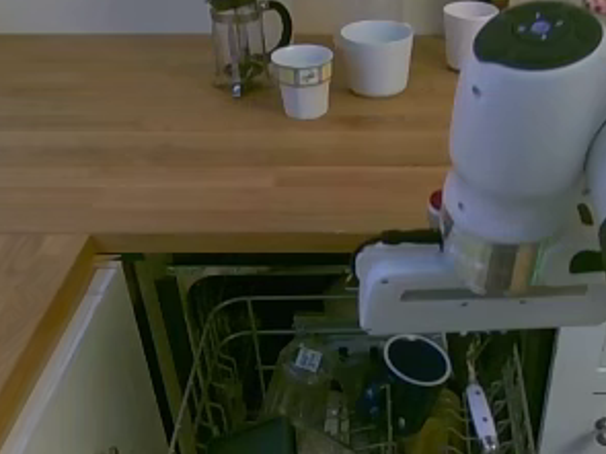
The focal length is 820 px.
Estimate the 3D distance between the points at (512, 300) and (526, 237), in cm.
9.6
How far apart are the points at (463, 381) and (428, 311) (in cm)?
11.2
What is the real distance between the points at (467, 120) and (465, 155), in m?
0.023
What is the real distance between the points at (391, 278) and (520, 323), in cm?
11.8
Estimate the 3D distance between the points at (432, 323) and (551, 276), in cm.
10.6
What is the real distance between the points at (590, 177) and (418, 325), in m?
0.189
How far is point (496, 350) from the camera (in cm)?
67.3
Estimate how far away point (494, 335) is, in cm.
65.8
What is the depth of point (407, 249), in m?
0.584
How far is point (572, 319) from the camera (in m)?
0.637
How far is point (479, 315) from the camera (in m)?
0.625
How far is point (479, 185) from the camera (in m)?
0.504
